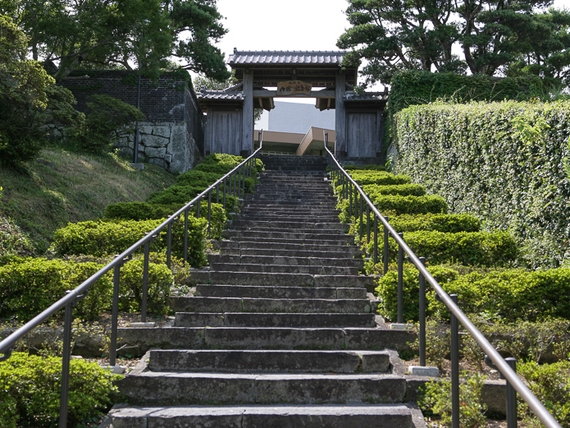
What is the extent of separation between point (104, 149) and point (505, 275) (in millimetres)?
12160

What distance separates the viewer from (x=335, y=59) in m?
18.9

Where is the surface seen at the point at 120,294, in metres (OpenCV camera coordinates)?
(-1.62, 0.79, 5.42)

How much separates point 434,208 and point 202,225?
181 inches

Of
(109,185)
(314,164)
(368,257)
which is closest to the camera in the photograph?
(368,257)

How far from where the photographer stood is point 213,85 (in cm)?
3115

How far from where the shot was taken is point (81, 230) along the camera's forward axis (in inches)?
281

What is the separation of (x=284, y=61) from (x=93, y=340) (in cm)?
1534

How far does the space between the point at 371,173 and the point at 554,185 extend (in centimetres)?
774

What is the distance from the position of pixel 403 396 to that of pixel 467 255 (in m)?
3.60

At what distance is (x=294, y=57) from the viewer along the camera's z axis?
19.1 metres

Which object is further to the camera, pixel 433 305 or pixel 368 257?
pixel 368 257

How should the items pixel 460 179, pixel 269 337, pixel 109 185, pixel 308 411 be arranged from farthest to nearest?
pixel 109 185, pixel 460 179, pixel 269 337, pixel 308 411

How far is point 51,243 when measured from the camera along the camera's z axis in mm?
7668

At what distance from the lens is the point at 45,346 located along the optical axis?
14.2ft

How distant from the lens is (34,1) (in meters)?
13.5

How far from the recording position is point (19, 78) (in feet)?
30.2

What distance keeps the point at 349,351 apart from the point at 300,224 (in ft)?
16.7

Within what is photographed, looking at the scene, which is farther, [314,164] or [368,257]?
[314,164]

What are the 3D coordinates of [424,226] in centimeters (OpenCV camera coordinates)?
(210, 18, 833)

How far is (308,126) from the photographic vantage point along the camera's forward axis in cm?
3802

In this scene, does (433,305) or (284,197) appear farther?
(284,197)

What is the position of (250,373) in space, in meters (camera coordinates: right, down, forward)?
(-0.27, 1.25, 4.33)
